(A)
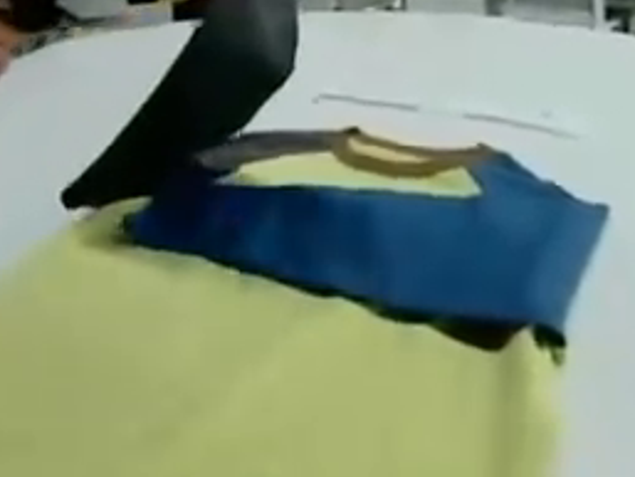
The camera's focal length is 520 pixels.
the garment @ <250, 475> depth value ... 0.188 metres
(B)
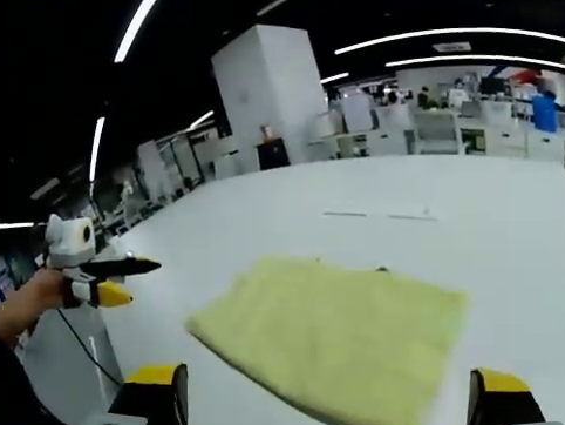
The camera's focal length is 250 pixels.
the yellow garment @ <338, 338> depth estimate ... 0.253 metres
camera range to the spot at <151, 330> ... 0.390 metres
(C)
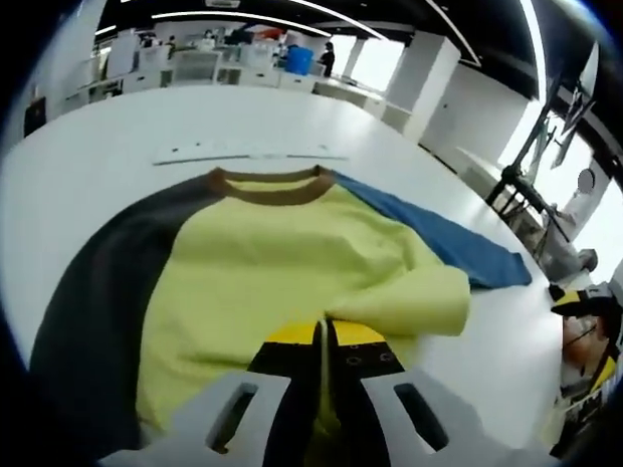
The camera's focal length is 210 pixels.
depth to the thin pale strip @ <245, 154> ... 0.253 metres
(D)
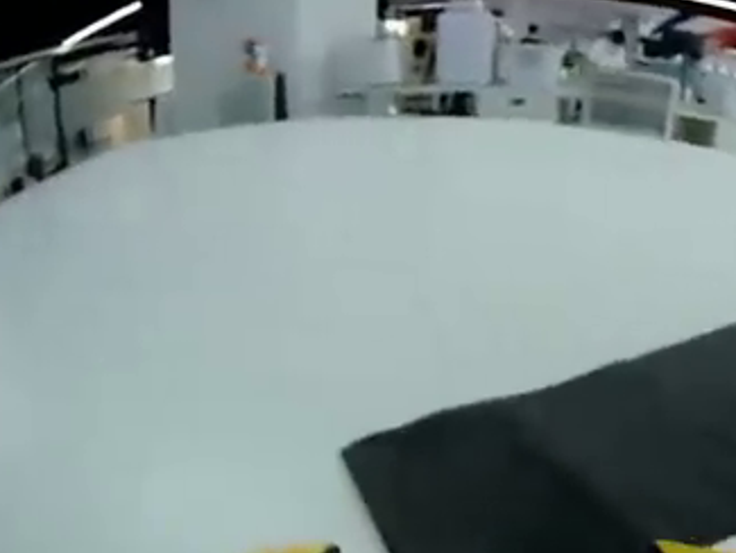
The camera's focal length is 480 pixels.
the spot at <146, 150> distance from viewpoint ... 1.155 metres
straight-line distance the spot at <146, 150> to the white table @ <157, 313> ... 1.048 metres
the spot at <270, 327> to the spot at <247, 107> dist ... 2.535 metres
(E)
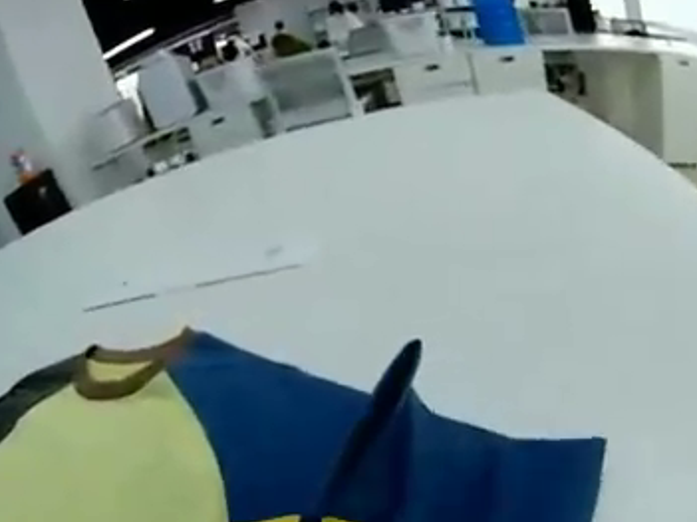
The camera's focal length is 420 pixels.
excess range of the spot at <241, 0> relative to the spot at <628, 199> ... 5.601 metres
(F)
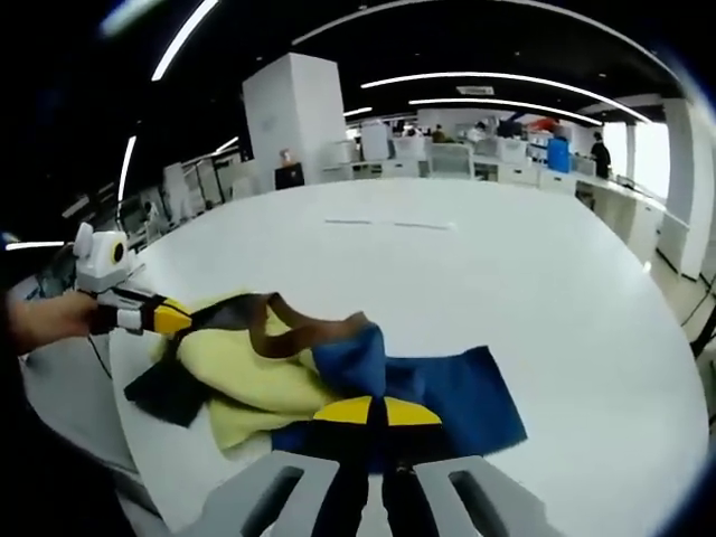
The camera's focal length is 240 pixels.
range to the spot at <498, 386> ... 0.151 metres
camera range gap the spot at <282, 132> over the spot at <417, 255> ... 2.080 metres
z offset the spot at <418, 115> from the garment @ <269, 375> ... 4.666 metres
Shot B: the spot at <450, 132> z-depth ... 1.724 metres
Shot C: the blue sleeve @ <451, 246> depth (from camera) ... 0.227 metres
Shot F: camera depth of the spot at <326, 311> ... 0.258 metres
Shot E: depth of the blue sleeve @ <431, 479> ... 0.174 metres
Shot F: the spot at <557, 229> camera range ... 0.353 metres
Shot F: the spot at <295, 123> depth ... 2.284 metres
